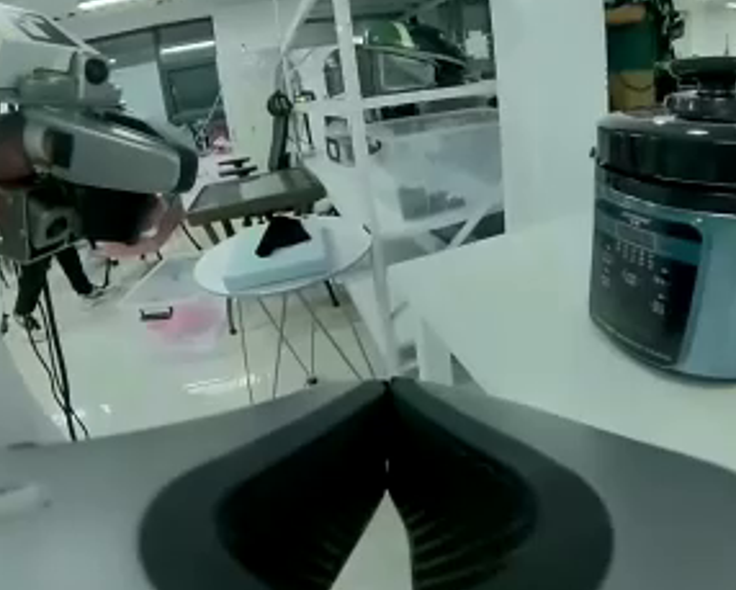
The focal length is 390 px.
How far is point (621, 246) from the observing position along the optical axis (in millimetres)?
308

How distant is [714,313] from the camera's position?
0.843 ft

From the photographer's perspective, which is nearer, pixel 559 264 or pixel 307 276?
pixel 559 264

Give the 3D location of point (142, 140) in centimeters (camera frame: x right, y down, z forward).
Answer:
(-12.2, -7.7, 18.1)

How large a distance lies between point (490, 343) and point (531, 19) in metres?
0.864

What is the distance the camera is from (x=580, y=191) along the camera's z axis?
1.021 metres

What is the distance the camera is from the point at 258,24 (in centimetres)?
426.2

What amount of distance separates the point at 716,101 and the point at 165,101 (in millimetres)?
6005

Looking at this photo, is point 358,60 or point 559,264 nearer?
point 559,264

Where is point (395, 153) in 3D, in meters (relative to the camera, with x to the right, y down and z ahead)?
(0.085, -0.450, 1.184)

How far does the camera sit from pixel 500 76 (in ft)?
3.219

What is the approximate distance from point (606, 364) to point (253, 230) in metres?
0.993

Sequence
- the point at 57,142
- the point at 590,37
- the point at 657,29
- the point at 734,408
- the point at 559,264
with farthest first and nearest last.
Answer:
the point at 657,29 > the point at 590,37 > the point at 559,264 > the point at 734,408 > the point at 57,142

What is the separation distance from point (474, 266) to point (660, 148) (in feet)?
1.252

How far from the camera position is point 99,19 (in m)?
3.776

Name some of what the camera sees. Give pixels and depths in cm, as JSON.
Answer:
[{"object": "cooker", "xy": [716, 240], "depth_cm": 23.3}]

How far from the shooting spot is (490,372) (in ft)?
1.358

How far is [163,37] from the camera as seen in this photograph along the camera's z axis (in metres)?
4.252
